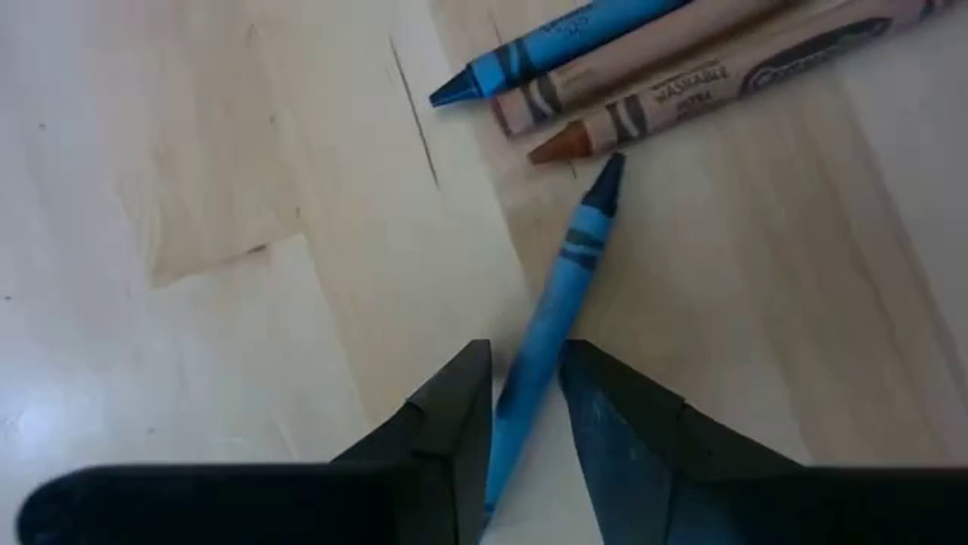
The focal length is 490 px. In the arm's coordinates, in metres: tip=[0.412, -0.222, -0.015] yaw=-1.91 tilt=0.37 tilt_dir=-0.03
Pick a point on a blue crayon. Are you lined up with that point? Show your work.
Blue crayon: pixel (552, 309)
Spot straight below the gripper: (533, 362)
Error right in the picture ≈ 0.005 m
Error up in the picture ≈ 0.013 m
Picture right, in the arm's axes = (cos(yaw), sin(yaw)) = (cos(-1.91), sin(-1.91)) = (-0.333, -0.943)
Picture up, in the arm's axes = (-sin(yaw), cos(yaw)) = (0.943, -0.333)
Move = error right × picture right + error up × picture up = 0.005 × (-0.333, -0.943) + 0.013 × (0.943, -0.333) = (0.011, -0.009) m
Target = tip + move = (0.412, -0.222) + (0.011, -0.009) = (0.423, -0.231) m
Length of the move = √(0.011² + (-0.009)²) = 0.014 m
Lined up (within 0.02 m)? 0.014 < 0.02, so yes
